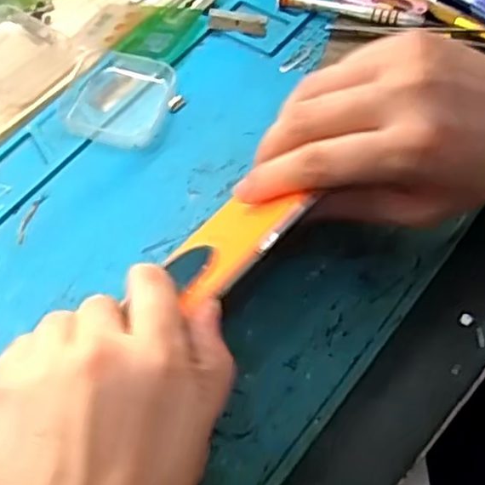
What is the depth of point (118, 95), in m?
0.414
